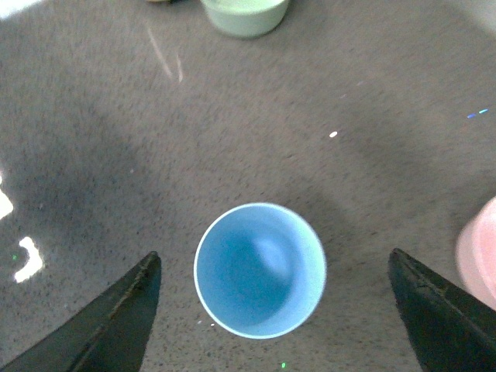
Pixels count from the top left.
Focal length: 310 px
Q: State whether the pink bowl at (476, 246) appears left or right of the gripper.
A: right
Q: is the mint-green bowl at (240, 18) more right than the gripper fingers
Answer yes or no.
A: no
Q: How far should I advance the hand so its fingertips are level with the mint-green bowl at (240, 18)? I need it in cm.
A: 32.9 centimeters
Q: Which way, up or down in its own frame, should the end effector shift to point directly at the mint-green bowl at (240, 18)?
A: up
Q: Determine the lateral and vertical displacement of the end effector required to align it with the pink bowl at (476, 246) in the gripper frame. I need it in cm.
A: right by 17.3 centimeters, down by 9.1 centimeters
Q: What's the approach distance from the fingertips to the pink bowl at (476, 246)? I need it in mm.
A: 113 millimeters
